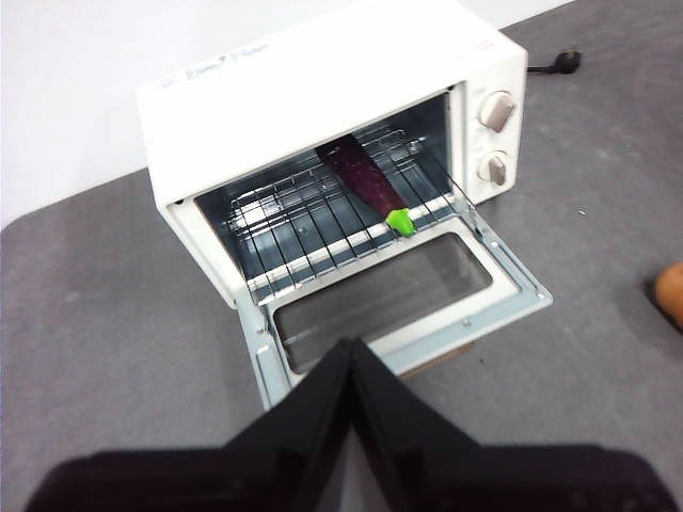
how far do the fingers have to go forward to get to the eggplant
41.9 centimetres.
